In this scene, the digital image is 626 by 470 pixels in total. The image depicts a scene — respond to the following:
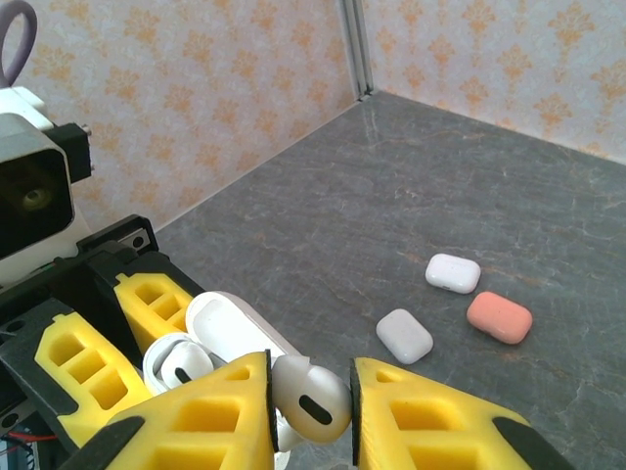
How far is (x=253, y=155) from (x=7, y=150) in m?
0.730

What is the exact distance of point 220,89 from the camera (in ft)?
2.378

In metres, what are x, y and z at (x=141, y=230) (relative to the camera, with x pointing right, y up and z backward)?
(-0.090, 0.001, -0.196)

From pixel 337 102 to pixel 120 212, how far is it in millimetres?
532

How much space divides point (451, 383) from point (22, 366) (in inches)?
14.24

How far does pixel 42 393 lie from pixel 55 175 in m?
0.072

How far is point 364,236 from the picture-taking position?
550 millimetres

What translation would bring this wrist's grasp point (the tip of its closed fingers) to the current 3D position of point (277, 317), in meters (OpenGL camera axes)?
(-0.051, -0.075, -0.396)

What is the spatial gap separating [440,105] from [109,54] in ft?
1.967

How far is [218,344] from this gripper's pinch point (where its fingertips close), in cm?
4.9

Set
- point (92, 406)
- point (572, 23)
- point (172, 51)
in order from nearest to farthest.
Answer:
point (92, 406)
point (572, 23)
point (172, 51)

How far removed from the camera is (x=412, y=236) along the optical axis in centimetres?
52.8

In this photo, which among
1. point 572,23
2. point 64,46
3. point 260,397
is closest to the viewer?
point 260,397

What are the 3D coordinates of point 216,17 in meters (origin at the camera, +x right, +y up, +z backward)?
(-0.175, 0.374, -0.661)

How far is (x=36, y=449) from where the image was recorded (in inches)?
16.77

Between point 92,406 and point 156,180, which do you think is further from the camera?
point 156,180

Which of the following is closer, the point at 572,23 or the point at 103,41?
the point at 572,23

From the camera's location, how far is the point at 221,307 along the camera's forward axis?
13.0 cm

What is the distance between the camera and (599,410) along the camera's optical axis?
0.334 m

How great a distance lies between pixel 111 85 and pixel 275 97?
311 millimetres

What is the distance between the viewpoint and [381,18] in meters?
0.764

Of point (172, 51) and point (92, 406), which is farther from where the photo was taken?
point (172, 51)

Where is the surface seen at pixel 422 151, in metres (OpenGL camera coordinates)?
(0.181, 0.139, -0.658)

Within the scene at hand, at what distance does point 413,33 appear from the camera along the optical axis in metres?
0.724

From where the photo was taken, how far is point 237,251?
0.598m

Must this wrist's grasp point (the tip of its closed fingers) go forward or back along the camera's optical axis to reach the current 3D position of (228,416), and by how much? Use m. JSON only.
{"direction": "back", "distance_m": 0.023}

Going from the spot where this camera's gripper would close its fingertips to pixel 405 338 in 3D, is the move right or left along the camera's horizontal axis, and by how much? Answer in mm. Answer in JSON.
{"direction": "right", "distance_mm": 94}
